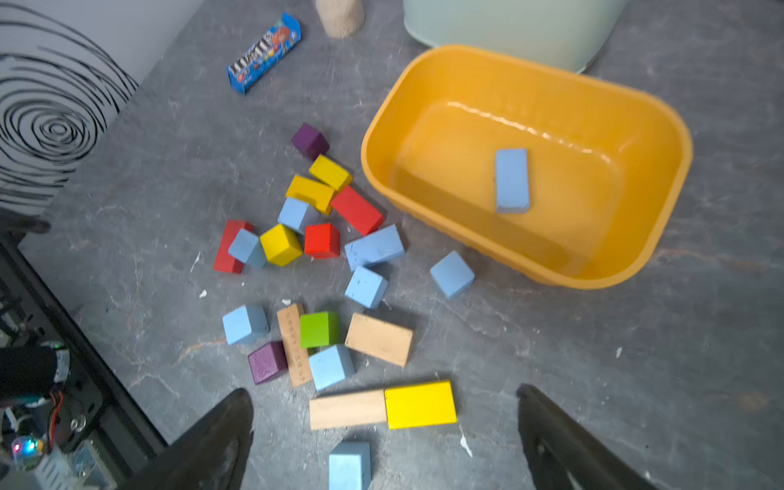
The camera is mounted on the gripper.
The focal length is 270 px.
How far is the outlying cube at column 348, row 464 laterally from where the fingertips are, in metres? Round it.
That's 0.03 metres left.
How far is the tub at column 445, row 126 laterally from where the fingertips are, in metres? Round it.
That's 0.07 metres right.
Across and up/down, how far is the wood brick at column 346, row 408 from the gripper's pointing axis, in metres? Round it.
Move the gripper 0.04 metres left and 0.15 metres down.
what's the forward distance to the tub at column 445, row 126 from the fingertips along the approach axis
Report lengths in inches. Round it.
Approximately 11 inches.
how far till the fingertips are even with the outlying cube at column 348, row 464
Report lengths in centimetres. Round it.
7 centimetres in the pointing direction.
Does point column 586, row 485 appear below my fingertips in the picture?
Yes.
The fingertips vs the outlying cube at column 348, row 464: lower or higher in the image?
The fingertips are higher in the image.
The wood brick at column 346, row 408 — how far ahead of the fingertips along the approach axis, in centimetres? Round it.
Roughly 10 centimetres.
